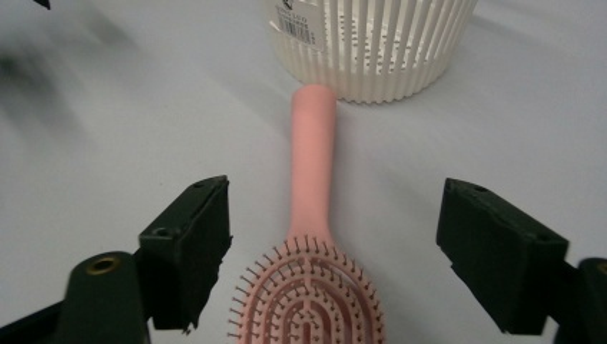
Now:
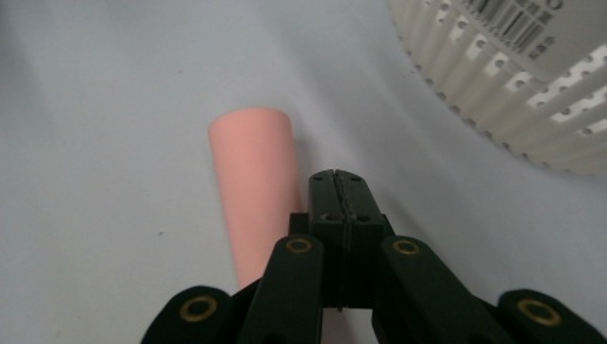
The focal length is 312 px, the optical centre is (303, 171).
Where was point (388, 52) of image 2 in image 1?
[279, 74]
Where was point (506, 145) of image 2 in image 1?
[346, 101]
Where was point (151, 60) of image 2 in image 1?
[148, 105]
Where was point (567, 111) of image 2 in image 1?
[340, 61]
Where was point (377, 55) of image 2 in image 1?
[273, 77]
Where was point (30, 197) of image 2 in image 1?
[78, 184]
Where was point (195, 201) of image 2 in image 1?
[179, 163]
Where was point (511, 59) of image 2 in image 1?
[311, 48]
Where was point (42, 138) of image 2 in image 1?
[84, 154]
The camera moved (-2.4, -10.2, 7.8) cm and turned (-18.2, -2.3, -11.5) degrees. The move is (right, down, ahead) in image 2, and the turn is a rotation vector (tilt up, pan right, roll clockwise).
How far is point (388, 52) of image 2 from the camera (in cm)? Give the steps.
Match in image 1: (279, 74)
Lens distortion: small
Corrected for the turn = (279, 74) rotated by (18.2, 2.3, 11.5) degrees = (323, -53)
Parallax in y = -53 - 52 = -105 px
Pixels from centre = -53 - 171 = -224 px
Depth = (focal length * move down - pixels from centre * move ahead) / parallax = (312 * (-10.2) - (-224) * 7.8) / (-105) = (-3182.4 - (-1747.2)) / (-105) = -1435.2 / (-105) = 13.7 cm
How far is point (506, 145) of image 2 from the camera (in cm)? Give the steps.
Match in image 1: (346, 101)
Lens distortion: small
Corrected for the turn = (346, 101) rotated by (18.2, 2.3, 11.5) degrees = (391, -2)
Parallax in y = -2 - 145 = -147 px
Pixels from centre = -2 - 171 = -173 px
Depth = (focal length * move down - pixels from centre * move ahead) / parallax = (312 * (-10.2) - (-173) * 7.8) / (-147) = (-3182.4 - (-1349.4)) / (-147) = -1833 / (-147) = 12.5 cm
